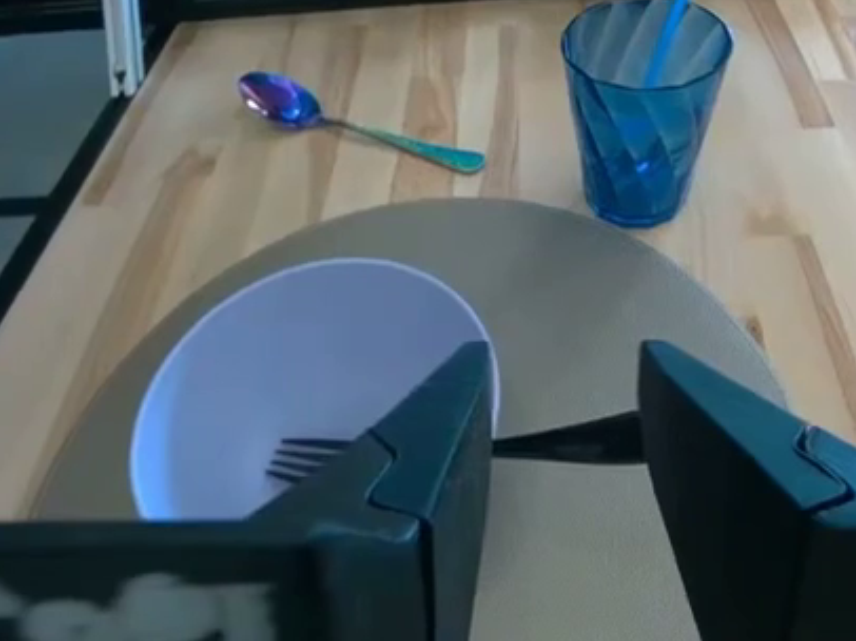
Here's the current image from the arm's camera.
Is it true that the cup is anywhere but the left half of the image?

Yes

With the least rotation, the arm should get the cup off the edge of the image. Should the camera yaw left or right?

Left

